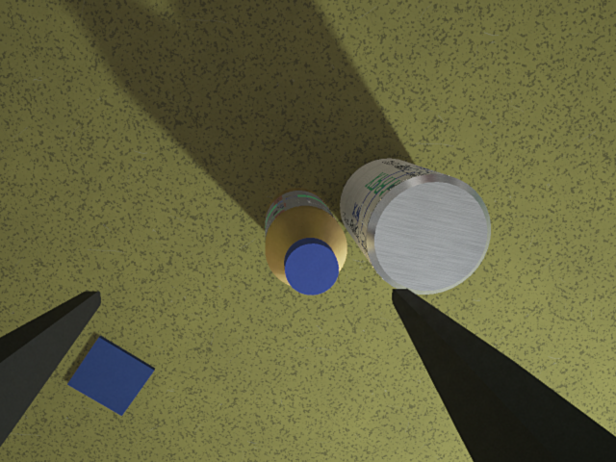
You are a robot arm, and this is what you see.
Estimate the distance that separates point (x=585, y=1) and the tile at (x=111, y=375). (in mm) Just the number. 484
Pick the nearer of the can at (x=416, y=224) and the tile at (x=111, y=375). can
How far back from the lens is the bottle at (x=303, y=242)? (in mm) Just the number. 256
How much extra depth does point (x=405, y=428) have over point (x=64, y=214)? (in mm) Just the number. 76
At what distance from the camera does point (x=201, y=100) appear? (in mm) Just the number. 350
